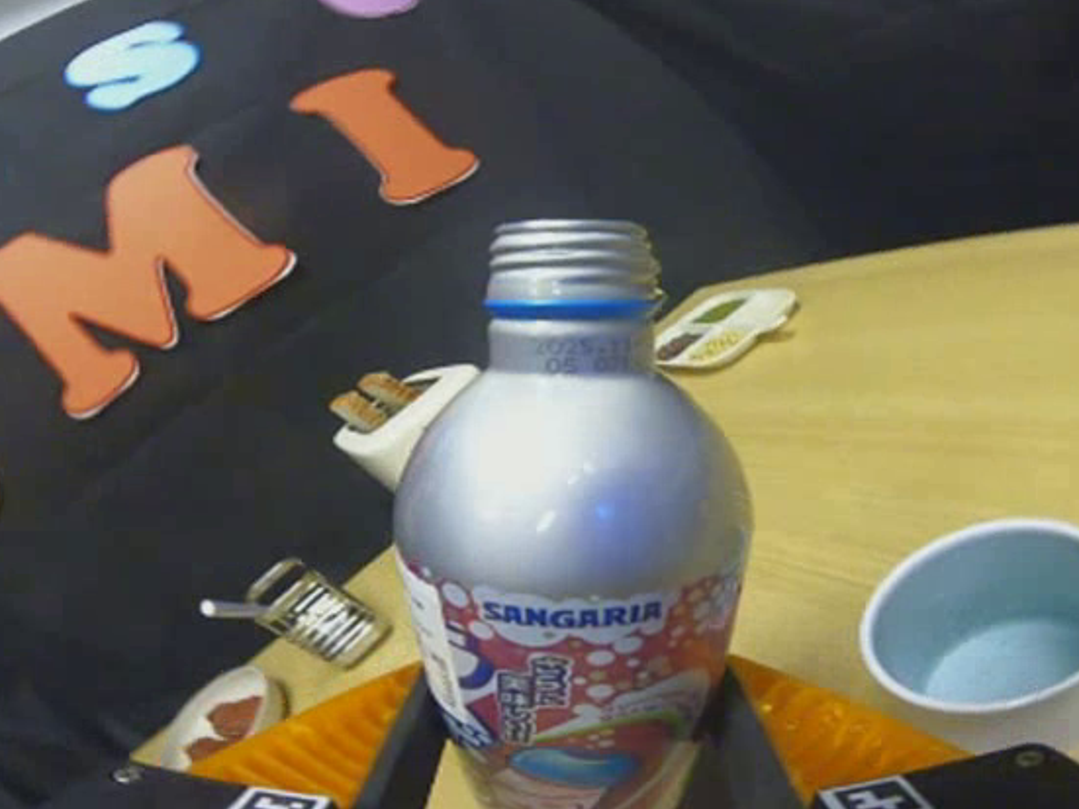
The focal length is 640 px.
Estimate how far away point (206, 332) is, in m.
0.596
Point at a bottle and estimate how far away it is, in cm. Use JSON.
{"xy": [576, 512], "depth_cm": 9.3}
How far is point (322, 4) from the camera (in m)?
0.558
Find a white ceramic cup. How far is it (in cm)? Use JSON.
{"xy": [1001, 614], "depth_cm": 15.8}
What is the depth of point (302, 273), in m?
0.624
